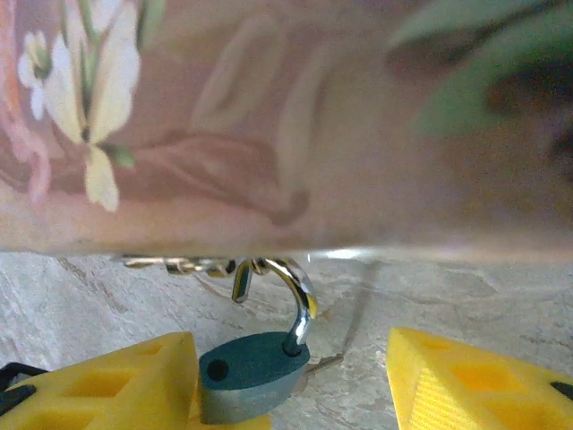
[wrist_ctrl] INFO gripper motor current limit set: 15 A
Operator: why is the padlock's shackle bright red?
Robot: The shackle isn't red, it's shiny silver metal.
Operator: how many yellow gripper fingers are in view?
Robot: There are two yellow gripper fingers.
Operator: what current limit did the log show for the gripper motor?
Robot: 15 A
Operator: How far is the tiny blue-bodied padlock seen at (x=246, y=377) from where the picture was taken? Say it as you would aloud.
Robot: nine centimetres
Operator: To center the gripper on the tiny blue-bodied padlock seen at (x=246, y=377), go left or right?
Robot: left
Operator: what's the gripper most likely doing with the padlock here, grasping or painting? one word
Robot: Grasping
